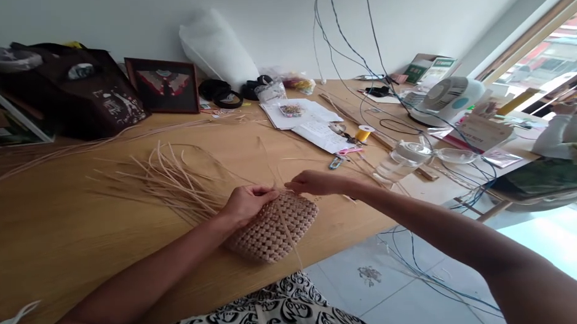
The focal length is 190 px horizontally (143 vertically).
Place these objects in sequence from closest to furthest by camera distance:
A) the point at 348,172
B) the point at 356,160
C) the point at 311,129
the point at 348,172
the point at 356,160
the point at 311,129

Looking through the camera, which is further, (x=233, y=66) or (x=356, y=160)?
(x=233, y=66)

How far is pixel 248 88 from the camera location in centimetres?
96.9

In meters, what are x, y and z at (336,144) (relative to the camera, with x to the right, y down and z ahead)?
(0.173, -0.083, 0.715)

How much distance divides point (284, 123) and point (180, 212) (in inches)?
21.80

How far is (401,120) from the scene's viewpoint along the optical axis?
103.1 centimetres

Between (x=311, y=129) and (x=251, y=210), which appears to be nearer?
(x=251, y=210)

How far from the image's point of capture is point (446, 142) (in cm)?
94.2

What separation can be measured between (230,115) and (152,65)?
33.1 centimetres

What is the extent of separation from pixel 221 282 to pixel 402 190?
55.1 centimetres

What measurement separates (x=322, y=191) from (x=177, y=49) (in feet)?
3.583

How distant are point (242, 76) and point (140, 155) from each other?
695 mm

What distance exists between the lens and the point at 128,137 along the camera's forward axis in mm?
557

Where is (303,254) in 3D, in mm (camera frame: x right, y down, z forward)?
(29, 241, 371)

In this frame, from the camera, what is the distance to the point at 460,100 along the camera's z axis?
940 millimetres

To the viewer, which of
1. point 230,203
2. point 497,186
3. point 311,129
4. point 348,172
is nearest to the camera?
point 230,203

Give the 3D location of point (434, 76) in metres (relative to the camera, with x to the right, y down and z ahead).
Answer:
(1.279, -0.999, 1.845)

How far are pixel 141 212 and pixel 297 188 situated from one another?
12.77 inches

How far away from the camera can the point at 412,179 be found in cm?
65.2

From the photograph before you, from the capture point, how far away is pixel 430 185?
64.6cm

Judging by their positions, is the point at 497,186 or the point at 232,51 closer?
the point at 232,51

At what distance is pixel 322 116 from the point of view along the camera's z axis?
88.1 centimetres

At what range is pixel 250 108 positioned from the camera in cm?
87.7
